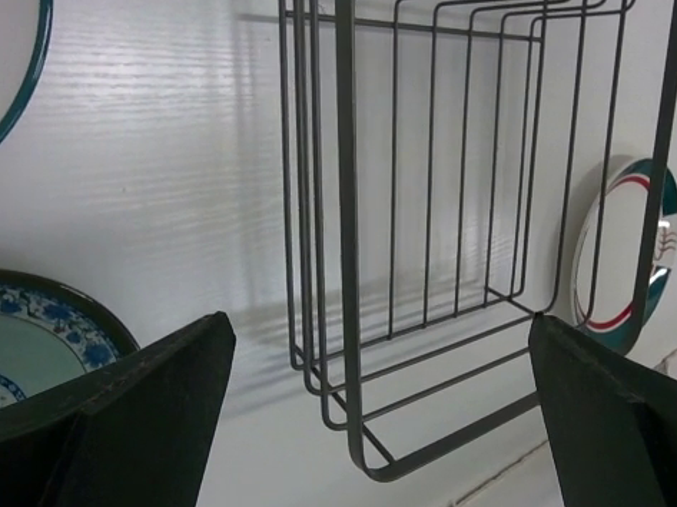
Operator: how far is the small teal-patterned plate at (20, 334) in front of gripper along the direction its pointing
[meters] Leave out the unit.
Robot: 0.051
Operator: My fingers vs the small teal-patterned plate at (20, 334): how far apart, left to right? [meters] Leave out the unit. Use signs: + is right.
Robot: -0.162
